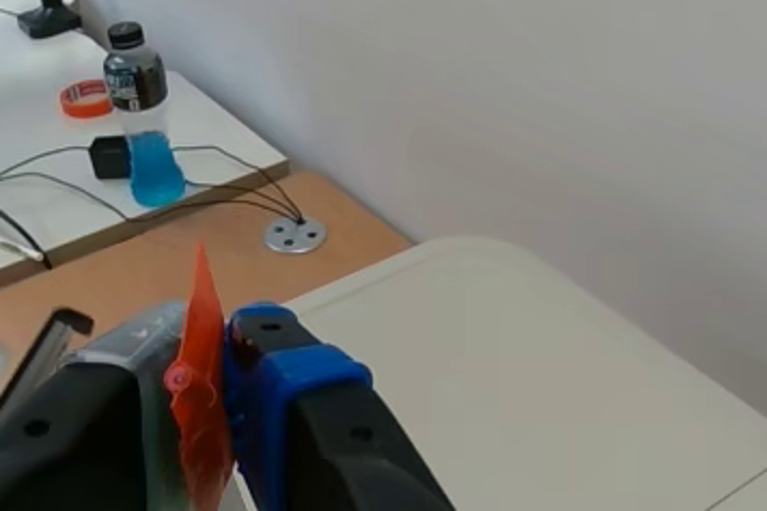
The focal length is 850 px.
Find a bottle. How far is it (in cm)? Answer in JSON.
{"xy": [136, 85], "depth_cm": 96.5}
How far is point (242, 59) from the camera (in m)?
1.19
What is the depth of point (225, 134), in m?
1.19
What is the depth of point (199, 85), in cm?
135.3
